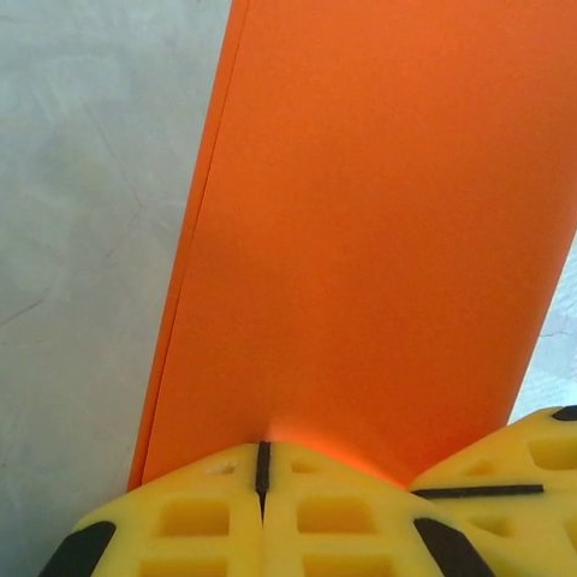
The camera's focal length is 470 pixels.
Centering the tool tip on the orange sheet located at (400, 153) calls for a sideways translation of 23 millimeters right.
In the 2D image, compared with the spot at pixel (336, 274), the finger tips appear lower.
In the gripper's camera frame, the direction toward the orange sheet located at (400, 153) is up.
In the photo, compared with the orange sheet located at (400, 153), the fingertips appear lower.
